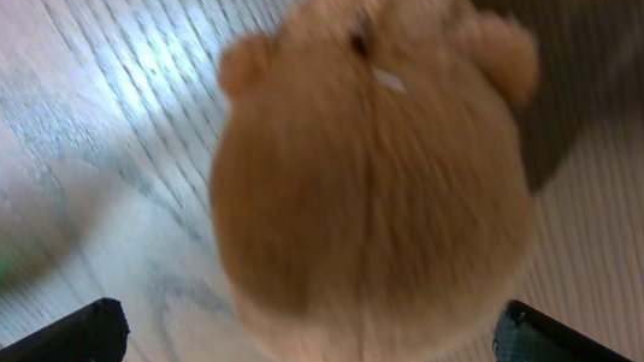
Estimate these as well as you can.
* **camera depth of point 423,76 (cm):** 7
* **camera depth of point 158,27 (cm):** 14
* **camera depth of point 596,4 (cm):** 12
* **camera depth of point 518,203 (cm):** 8
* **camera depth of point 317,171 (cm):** 7
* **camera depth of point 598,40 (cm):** 13
